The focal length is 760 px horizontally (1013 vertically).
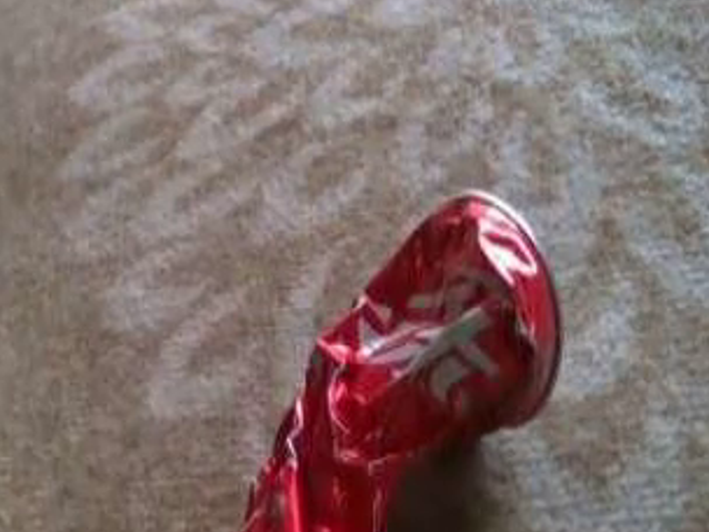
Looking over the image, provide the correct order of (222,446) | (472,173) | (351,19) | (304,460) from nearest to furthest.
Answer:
(304,460) → (222,446) → (472,173) → (351,19)

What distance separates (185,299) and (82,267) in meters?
0.055

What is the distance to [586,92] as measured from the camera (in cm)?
30.1

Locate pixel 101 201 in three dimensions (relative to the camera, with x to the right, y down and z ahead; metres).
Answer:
(-0.112, -0.021, 0.325)

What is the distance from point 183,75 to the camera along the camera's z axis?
367 mm

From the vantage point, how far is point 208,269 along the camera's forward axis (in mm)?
287

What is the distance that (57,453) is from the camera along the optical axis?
252 millimetres

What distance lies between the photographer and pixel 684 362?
0.755ft

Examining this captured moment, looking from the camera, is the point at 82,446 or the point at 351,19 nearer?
the point at 82,446

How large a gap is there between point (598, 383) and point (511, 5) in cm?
15.5

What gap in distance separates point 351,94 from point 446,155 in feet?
0.180

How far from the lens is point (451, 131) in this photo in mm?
303

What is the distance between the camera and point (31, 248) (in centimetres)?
31.8

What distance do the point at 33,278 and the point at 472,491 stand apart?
193 millimetres

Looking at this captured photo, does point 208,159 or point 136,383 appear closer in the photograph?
point 136,383

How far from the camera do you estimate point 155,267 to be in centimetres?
29.4

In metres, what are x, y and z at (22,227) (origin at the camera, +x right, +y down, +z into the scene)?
(-0.150, -0.014, 0.327)

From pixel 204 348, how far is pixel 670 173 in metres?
0.163

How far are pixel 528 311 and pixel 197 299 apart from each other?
0.443 ft

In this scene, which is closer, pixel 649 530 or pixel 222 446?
pixel 649 530

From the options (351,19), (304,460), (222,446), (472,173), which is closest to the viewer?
(304,460)

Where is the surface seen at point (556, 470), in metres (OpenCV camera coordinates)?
(0.056, 0.043, 0.220)

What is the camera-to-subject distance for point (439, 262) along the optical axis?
0.651 ft
